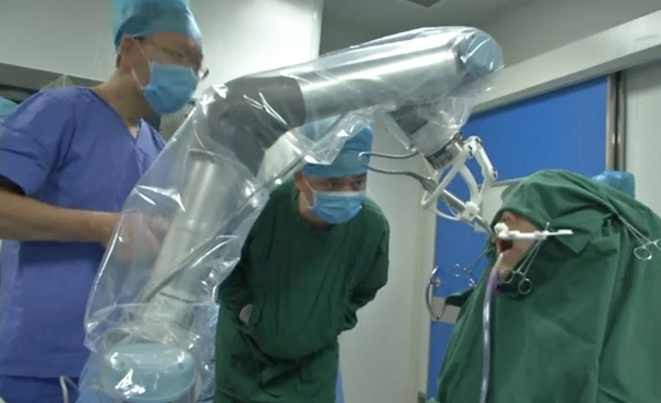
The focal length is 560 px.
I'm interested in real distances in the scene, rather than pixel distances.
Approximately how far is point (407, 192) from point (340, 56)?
7.82 ft

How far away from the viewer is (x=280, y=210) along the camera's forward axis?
1278 millimetres

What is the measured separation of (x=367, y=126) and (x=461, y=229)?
2.09 metres

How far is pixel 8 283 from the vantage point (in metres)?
0.91

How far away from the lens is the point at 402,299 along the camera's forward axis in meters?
3.02

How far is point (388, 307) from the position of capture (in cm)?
297

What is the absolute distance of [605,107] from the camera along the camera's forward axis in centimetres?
215

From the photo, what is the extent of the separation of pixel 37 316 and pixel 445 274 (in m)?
2.25

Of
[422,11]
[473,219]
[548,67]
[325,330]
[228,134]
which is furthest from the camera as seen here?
[422,11]

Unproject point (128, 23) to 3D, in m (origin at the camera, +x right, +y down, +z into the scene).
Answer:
(-0.36, -0.31, 0.98)

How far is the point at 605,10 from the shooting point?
2.24 meters

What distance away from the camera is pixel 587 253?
0.85 meters

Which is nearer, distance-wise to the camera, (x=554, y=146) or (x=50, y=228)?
(x=50, y=228)

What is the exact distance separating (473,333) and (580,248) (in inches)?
9.1

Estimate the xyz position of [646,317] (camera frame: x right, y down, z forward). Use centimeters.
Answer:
(48, 18, 86)

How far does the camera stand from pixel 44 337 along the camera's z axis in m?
0.85

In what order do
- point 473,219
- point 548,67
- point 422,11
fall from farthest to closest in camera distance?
point 422,11, point 548,67, point 473,219

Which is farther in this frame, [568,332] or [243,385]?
[243,385]

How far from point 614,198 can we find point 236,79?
623mm

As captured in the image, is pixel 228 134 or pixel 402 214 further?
pixel 402 214

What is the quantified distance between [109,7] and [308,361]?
4.88 feet

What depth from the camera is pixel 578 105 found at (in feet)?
7.39

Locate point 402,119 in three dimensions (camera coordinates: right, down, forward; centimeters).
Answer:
(10, -11, 74)
